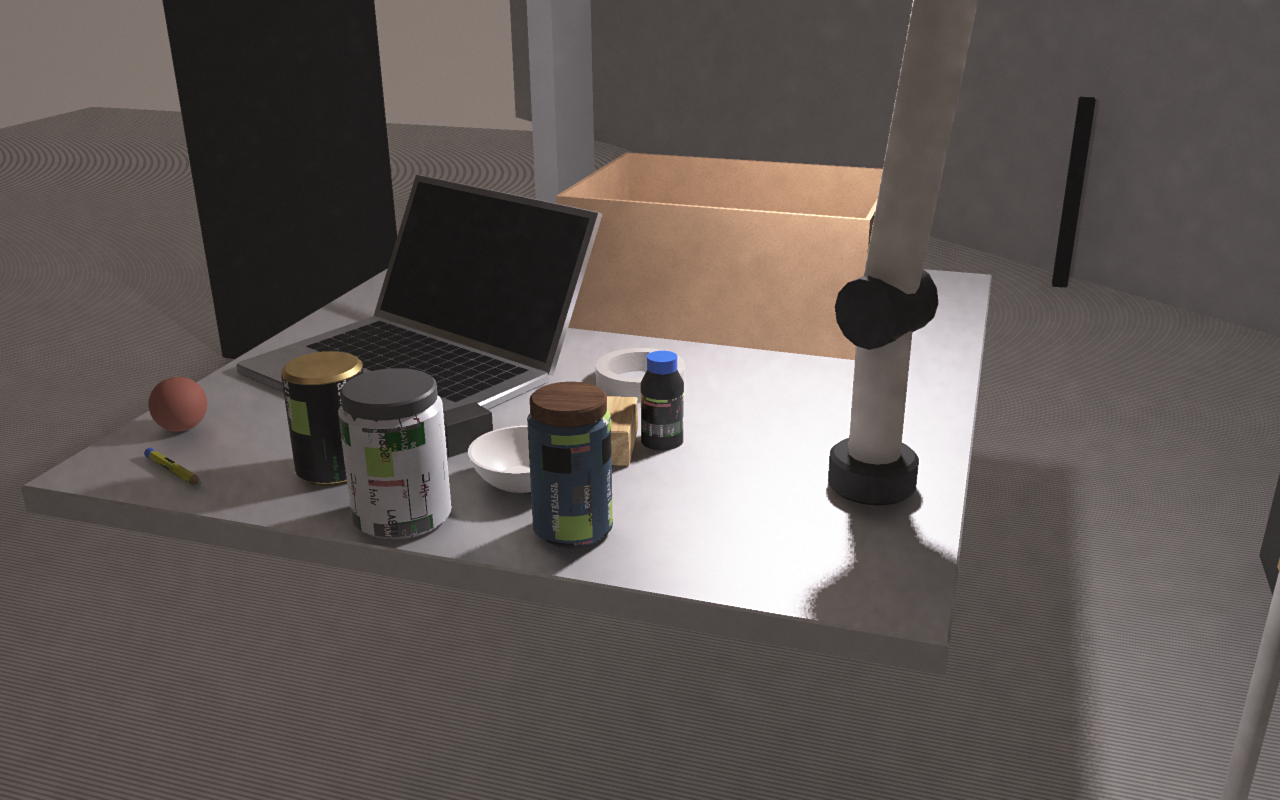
Does the surface at <747, 130> appear closer to the camera than the jar at <570, 464> in this picture? (Y/N)
Answer: N
Need depth of the laptop at <466, 295> from the camera. Give it in metres.
Answer: 1.39 m
The surface at <705, 374> to the jar at <570, 464>, how far (metres)?
Answer: 0.41 m
Of the two, the surface at <314, 240> and the surface at <184, 413>, which is closest to the camera?
Answer: the surface at <184, 413>
Nearer to camera: the surface at <290, 391>, or the surface at <1254, 332>?
Answer: the surface at <290, 391>
